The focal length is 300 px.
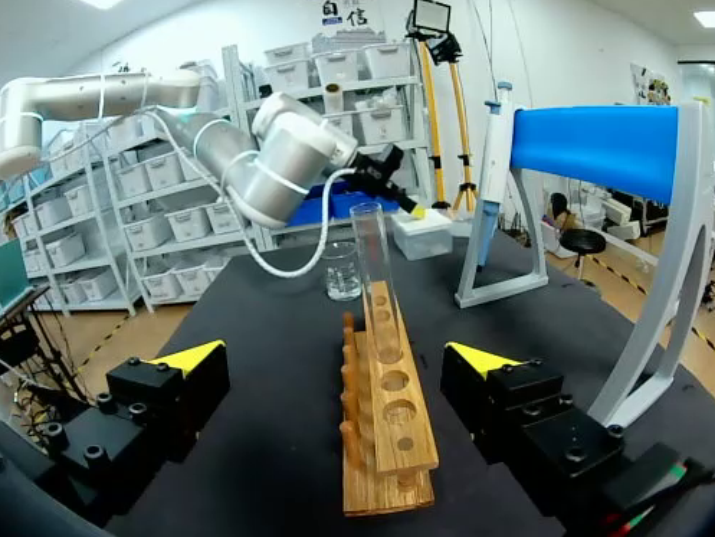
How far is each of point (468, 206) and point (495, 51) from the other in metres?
1.519

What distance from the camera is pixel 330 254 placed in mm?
499

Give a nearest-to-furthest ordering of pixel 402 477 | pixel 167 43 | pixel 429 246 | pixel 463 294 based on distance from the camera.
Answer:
pixel 402 477 → pixel 463 294 → pixel 429 246 → pixel 167 43

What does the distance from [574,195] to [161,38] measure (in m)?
4.116

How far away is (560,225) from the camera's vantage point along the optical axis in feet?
6.384

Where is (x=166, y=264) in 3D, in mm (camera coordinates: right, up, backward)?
(-1647, 6, -2253)

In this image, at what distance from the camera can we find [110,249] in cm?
187.3

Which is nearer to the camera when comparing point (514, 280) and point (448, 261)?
point (514, 280)

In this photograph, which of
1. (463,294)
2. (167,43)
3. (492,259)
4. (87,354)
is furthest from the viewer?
(167,43)

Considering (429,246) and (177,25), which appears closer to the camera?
(429,246)

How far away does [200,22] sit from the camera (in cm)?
166.2

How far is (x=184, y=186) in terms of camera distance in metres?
1.730

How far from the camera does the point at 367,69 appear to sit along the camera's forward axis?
1672 millimetres

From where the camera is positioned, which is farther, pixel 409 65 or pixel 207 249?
pixel 207 249

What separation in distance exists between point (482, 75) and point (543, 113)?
2493 mm

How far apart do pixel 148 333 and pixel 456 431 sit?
2315mm

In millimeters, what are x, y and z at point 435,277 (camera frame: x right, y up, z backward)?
(138, -16, -528)

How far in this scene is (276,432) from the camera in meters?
0.268

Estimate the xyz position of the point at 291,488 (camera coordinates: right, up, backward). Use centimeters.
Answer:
(-5.2, -19.2, -20.6)

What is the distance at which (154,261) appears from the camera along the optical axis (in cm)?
228.9

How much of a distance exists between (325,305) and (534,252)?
34.8cm

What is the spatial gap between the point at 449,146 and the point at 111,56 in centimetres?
333.1

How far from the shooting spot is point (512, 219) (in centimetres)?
251.6
